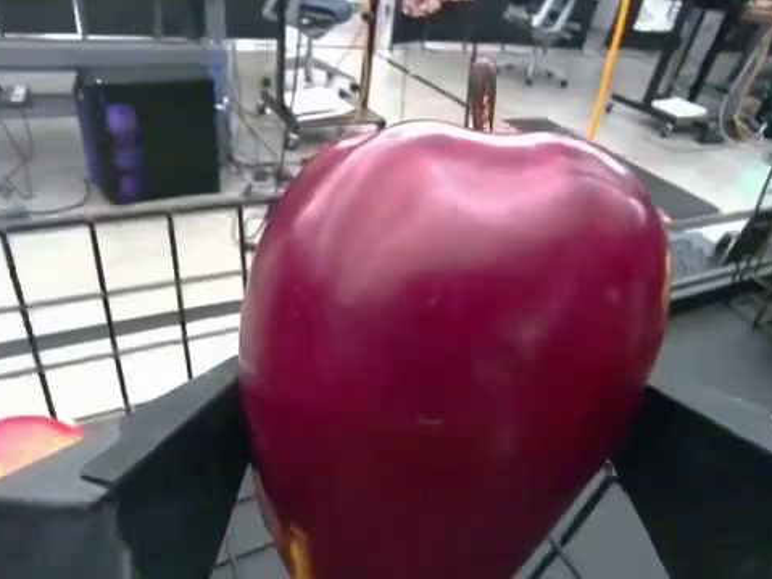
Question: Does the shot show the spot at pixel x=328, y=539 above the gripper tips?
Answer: No

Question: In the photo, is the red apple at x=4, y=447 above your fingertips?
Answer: No

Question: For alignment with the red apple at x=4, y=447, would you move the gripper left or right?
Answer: Left

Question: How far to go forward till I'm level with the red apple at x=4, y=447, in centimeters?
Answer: 4.8 centimeters

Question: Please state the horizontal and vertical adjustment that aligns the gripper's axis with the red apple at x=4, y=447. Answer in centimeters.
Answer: Left by 13.3 centimeters and down by 5.2 centimeters

